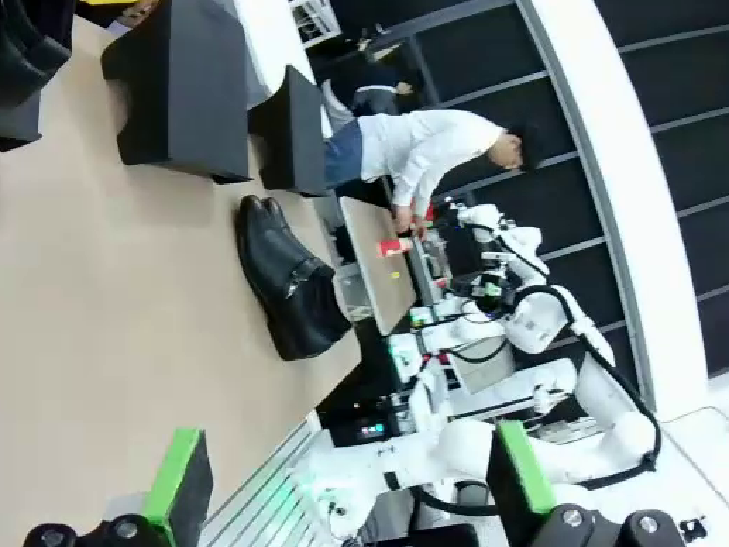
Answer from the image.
Q: Has pixel <516, 195> got more than 2.5 metres of space between it and the camera? (Y/N)
A: Y
Q: What's the spatial distance between pixel <244, 419> and pixel <485, 409>? (in m) Number only.
A: 3.2
Q: Would you say pixel <726, 89> is behind pixel <41, 164>, depth-wise, from the camera's view? (Y/N)
A: Y
